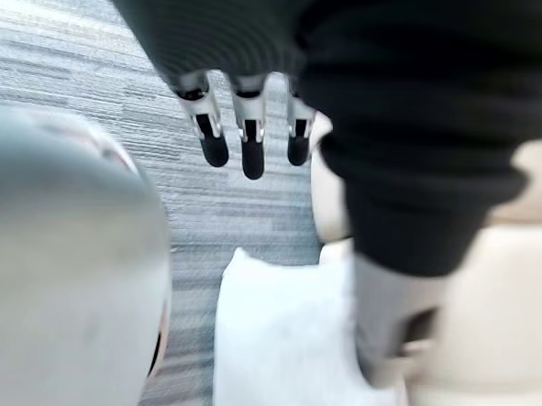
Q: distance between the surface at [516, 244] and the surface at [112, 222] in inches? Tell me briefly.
Somewhere around 16.1in.
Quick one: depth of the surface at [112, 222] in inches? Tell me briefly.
It's 6.9in away.
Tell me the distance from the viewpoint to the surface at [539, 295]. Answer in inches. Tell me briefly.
It's about 11.6in away.
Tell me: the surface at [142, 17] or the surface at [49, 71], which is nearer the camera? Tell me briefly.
Should be the surface at [142, 17].
